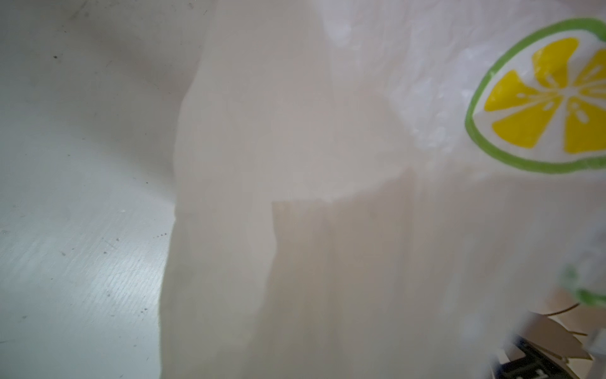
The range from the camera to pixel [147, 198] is 17.6 cm.
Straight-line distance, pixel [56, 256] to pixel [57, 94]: 10.5 cm.
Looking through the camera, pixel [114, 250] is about 16.8 cm away.
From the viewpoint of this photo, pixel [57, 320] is 15.4 cm away.
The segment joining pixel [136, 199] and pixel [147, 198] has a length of 0.8 cm.
